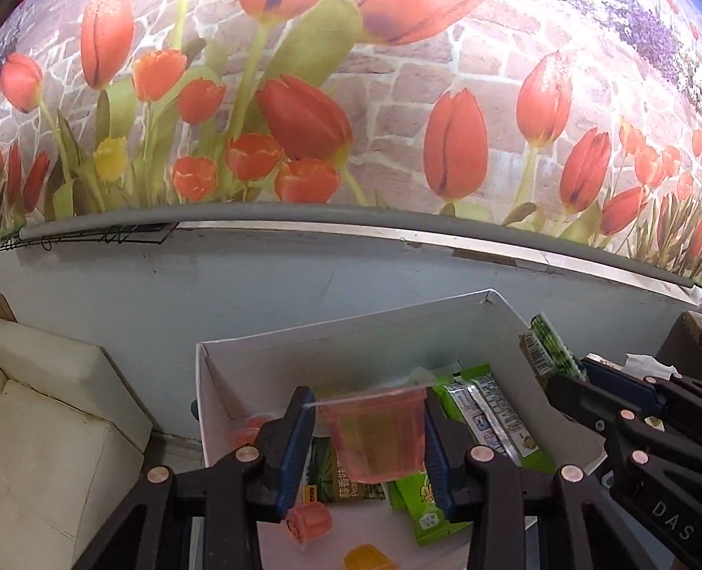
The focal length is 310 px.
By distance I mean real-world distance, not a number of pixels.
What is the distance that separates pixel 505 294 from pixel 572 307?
13.2 centimetres

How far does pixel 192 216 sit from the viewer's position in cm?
26.3

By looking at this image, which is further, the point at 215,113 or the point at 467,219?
the point at 467,219

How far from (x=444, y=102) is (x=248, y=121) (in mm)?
161

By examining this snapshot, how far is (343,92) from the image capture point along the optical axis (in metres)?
0.214

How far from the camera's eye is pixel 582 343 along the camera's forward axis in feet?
1.404

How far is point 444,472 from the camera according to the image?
0.233 ft

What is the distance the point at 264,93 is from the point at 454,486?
27.5cm

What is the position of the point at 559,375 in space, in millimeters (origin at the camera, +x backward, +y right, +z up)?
(-121, 101, -42)

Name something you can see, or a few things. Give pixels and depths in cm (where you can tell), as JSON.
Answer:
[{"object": "pink jelly cup", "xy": [378, 435], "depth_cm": 10.1}, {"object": "yellow jelly cup", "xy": [371, 566], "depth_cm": 15.7}, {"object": "white box", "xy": [350, 326], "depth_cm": 25.4}, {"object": "white cushioned seat", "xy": [43, 420]}, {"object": "tulip mural", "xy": [371, 92], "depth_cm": 21.3}]

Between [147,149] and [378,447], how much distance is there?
30.4 cm

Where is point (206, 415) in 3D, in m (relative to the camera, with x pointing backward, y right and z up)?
(-0.175, -0.097, -0.083)

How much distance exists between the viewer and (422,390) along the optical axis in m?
0.105

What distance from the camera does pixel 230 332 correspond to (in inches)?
16.96

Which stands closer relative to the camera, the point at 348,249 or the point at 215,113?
the point at 215,113

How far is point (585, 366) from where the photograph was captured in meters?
0.128

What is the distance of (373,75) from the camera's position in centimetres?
20.5

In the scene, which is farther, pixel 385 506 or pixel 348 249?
pixel 348 249
